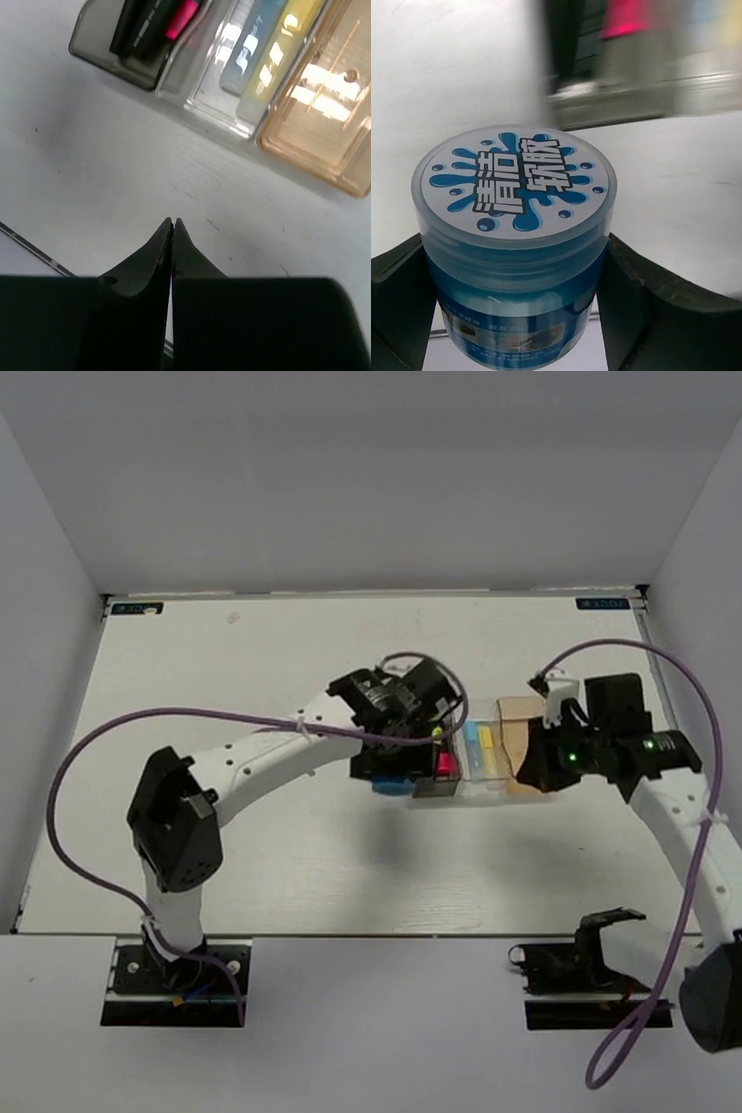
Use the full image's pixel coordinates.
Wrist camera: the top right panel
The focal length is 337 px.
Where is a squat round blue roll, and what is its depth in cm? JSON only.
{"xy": [513, 243], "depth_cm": 8.6}
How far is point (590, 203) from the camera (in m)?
0.097
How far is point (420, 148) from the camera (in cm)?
25.9
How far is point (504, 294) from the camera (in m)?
0.096
